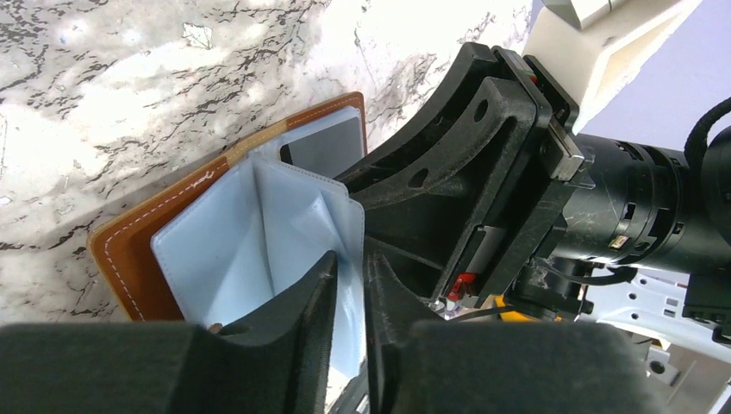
**Question:** Please tell me the depth of the spot at pixel (55, 253) as seen from the camera. Tell me briefly.
**Answer:** Seen from the camera, the spot at pixel (55, 253) lies at a depth of 4.5 in.

**Question:** Please tell me the depth of the spot at pixel (153, 268) as seen from the camera. Tell me briefly.
**Answer:** Seen from the camera, the spot at pixel (153, 268) lies at a depth of 5.2 in.

**Question:** Please tell me the depth of the spot at pixel (425, 79) as seen from the camera. Tell me briefly.
**Answer:** Seen from the camera, the spot at pixel (425, 79) lies at a depth of 11.5 in.

**Question:** Please tell me the depth of the spot at pixel (96, 97) as seen from the camera. Tell me briefly.
**Answer:** Seen from the camera, the spot at pixel (96, 97) lies at a depth of 4.5 in.

**Question:** Please tell me the depth of the spot at pixel (462, 194) as seen from the camera. Tell me briefly.
**Answer:** Seen from the camera, the spot at pixel (462, 194) lies at a depth of 5.6 in.

